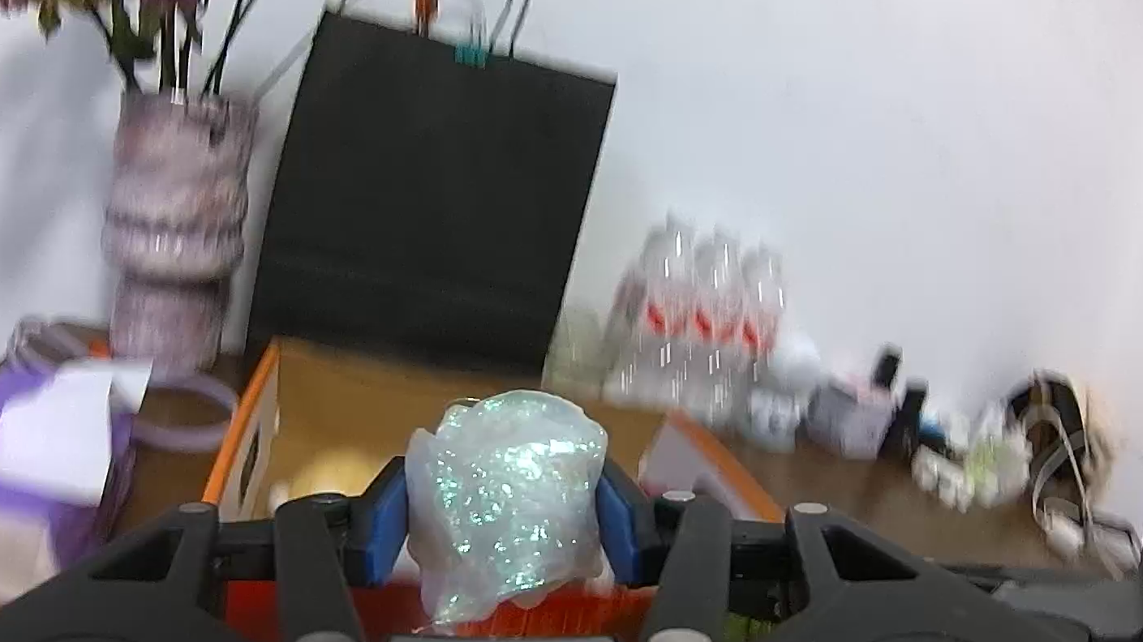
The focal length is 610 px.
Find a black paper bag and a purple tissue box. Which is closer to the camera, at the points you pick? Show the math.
Black paper bag: pixel (428, 216), depth: about 47.0 cm
Purple tissue box: pixel (15, 483), depth: about 19.5 cm
Compare the depths: 19.5 < 47.0
Closer: purple tissue box
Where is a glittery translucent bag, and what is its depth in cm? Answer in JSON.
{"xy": [509, 499], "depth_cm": 12.6}
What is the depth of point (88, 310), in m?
0.53
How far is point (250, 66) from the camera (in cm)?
49.7
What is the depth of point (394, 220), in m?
0.47
